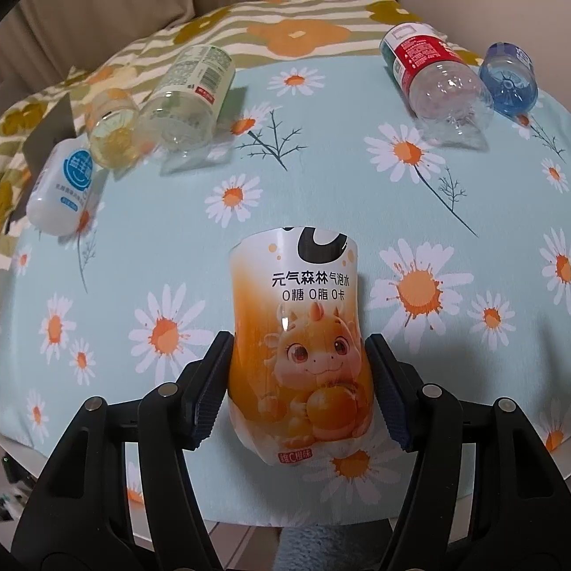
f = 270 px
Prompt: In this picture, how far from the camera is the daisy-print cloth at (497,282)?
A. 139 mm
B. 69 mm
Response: A

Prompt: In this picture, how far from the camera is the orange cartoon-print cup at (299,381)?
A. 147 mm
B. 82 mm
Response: B

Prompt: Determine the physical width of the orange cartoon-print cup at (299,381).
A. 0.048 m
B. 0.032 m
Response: A

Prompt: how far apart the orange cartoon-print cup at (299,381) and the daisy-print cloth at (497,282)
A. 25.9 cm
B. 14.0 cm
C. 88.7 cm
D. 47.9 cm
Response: B

